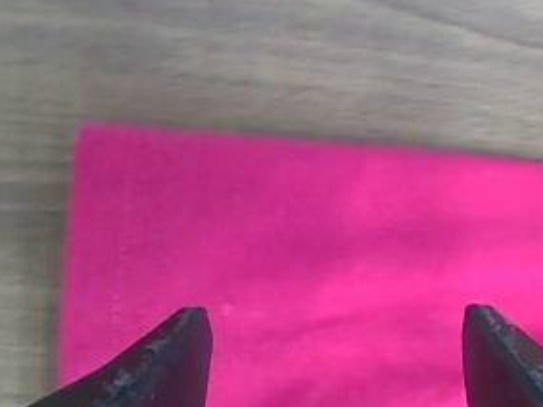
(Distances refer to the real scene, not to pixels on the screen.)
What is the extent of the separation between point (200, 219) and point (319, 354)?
4.7 centimetres

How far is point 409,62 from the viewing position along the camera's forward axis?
20.1 cm

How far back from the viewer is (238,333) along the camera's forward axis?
0.640 feet

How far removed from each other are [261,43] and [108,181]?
0.173 ft

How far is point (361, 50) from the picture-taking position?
20.0cm

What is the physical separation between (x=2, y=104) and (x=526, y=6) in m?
0.140

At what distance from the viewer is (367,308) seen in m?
0.198

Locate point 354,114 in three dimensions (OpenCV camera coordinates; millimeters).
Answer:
(22, -24, 200)

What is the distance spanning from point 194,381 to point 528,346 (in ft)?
0.192

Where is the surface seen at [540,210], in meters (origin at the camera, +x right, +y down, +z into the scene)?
(0.075, 0.002, 0.204)

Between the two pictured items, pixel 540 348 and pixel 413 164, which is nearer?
pixel 540 348

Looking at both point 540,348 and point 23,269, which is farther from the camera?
point 23,269

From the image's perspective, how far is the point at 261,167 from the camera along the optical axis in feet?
0.640

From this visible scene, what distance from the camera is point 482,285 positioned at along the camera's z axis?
202 mm

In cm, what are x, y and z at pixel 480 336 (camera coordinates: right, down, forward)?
(3.7, 2.4, 12.8)

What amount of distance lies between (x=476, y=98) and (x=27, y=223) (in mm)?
122

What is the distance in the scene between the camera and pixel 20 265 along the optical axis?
19.3 cm

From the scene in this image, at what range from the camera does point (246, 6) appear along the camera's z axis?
0.196m

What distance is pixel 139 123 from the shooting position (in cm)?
19.4

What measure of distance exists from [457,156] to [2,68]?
0.118 metres

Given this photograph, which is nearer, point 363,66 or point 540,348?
point 540,348
